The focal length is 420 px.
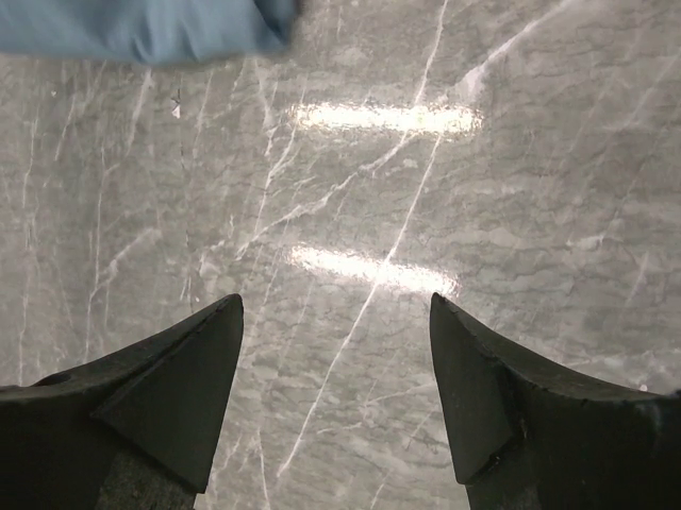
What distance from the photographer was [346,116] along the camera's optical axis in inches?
10.40

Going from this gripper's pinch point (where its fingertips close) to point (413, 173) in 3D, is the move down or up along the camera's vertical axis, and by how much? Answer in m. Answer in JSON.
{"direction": "up", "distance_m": 0.066}

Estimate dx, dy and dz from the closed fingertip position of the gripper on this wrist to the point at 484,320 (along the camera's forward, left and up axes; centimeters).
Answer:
(10.1, -8.7, -2.2)

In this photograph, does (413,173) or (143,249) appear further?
(143,249)

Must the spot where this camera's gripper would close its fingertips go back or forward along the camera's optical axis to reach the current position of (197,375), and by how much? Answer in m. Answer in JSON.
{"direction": "back", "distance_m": 0.043}

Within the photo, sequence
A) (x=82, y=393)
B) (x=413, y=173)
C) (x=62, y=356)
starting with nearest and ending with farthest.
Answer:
1. (x=82, y=393)
2. (x=413, y=173)
3. (x=62, y=356)

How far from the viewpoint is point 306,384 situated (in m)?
0.331

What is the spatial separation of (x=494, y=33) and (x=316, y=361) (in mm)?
245

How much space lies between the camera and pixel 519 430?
6.8 centimetres

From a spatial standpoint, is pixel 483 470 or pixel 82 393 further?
pixel 483 470

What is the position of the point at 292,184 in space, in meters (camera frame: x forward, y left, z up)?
(0.296, 0.040, 0.048)

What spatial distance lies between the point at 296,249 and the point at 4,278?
19.57 inches

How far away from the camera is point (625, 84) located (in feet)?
0.632

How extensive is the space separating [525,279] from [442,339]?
12.8 centimetres

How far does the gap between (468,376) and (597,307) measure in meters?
0.159

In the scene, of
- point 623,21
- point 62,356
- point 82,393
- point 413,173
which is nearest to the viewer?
point 82,393

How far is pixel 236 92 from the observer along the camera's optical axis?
0.301 metres

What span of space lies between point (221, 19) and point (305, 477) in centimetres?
35.7

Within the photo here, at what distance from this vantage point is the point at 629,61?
0.190 m

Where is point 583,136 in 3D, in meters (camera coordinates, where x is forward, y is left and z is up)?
(0.205, -0.116, 0.058)

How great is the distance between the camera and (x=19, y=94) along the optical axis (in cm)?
44.0

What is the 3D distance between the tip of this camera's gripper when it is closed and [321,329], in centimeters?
16.8

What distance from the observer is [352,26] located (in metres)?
0.249

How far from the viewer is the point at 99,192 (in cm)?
40.9

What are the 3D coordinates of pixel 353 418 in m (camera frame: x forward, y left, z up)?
(0.316, -0.004, -0.125)

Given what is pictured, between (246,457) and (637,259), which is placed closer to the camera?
(637,259)

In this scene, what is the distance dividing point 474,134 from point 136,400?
0.209 metres
